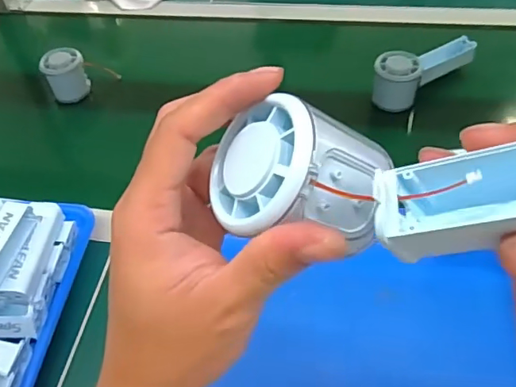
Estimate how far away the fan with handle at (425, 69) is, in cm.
68.1
